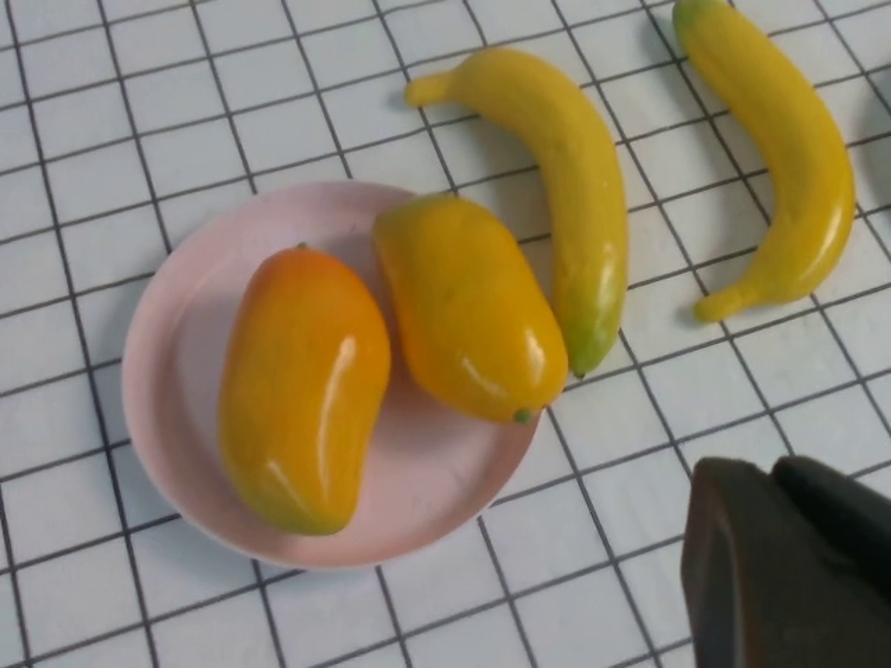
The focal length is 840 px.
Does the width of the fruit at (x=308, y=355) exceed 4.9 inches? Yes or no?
no
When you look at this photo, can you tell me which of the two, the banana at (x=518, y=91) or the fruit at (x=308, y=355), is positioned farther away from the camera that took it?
banana
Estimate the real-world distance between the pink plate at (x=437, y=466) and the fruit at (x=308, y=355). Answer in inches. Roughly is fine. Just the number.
3
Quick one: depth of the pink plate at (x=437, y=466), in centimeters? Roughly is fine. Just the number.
36
